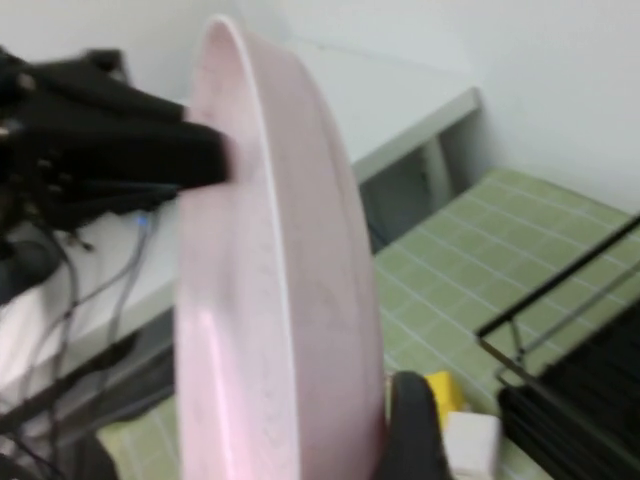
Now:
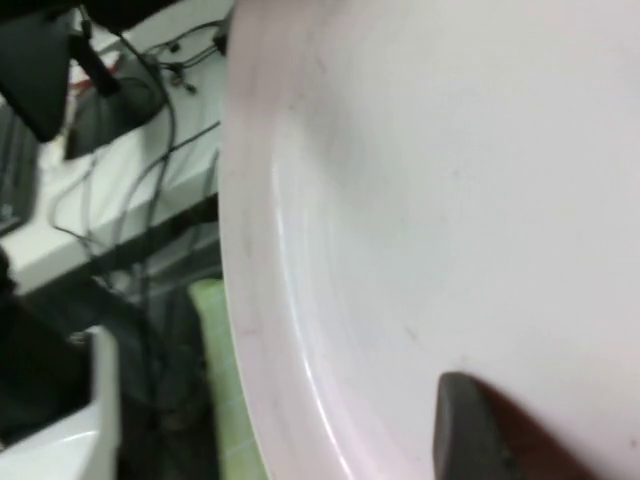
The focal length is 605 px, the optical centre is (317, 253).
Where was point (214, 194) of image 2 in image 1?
[120, 341]
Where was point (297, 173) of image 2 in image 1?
[221, 323]
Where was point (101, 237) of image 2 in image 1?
[7, 395]
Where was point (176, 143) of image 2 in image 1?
[79, 297]
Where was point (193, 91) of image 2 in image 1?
[90, 249]
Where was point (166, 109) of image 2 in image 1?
[65, 266]
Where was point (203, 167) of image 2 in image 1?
[107, 317]
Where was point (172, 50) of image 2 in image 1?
hidden
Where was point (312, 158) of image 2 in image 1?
[231, 313]
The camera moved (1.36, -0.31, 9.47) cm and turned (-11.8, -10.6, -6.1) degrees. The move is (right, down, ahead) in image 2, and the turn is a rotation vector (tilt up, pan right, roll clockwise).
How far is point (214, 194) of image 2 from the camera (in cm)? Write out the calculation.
In image 1: (120, 341)
Lens distortion: small
Without the rotation = (120, 341) rotated by (11.8, 10.6, 6.1) degrees = (238, 200)
Shift in x = 238 - 214 = 24 px
Pixels from centre = 238 - 317 = -79 px
Depth = (focal length · move right - pixels from centre · move ahead) / shift = (605 · 1.36 - (-79) · 9.47) / 24 = (822.8 - (-748.13)) / 24 = 1570.93 / 24 = 65.5 cm
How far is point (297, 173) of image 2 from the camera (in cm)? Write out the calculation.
In image 1: (221, 323)
Lens distortion: small
Without the rotation = (221, 323) rotated by (11.8, 10.6, 6.1) degrees = (334, 193)
Shift in x = 334 - 297 = 37 px
Pixels from centre = 334 - 317 = 17 px
Depth = (focal length · move right - pixels from centre · move ahead) / shift = (605 · 1.36 - 17 · 9.47) / 37 = (822.8 - 160.99) / 37 = 661.81 / 37 = 17.9 cm
